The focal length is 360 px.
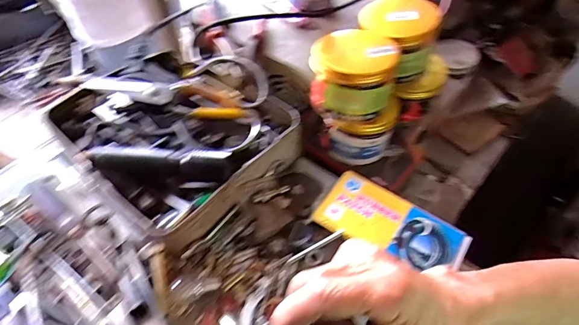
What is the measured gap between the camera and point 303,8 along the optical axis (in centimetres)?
49.6

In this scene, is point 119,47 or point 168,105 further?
point 119,47

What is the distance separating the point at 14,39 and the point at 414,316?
243.3cm

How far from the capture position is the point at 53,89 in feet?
6.192

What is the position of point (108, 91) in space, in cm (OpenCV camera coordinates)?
(-20.3, -8.0, 40.5)

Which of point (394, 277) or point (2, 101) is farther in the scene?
point (2, 101)

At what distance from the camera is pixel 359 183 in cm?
39.3

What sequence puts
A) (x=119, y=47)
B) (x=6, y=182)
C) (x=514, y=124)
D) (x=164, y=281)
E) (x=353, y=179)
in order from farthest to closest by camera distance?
(x=119, y=47) > (x=514, y=124) > (x=6, y=182) > (x=353, y=179) > (x=164, y=281)

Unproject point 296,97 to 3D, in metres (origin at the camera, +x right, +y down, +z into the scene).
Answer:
(0.009, -0.086, 0.471)

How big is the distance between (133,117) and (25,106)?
73.53 inches

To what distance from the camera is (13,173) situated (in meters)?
0.458

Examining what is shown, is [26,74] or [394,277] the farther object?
[26,74]

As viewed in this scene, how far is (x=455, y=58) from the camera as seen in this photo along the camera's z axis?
608 mm

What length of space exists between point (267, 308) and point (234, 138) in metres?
0.182

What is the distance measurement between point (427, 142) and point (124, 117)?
1.462 ft

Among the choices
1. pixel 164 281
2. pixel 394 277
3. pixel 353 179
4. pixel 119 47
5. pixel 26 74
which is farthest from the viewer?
pixel 26 74

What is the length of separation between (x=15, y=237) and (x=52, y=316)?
100 millimetres

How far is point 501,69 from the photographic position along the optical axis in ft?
2.093

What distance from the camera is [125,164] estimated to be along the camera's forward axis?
0.359m

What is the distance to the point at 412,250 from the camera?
1.135 feet

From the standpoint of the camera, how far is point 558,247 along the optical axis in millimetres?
1001

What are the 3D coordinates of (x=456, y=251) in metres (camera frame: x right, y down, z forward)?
(0.160, 0.085, 0.344)

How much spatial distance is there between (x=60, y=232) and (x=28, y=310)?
0.259 ft
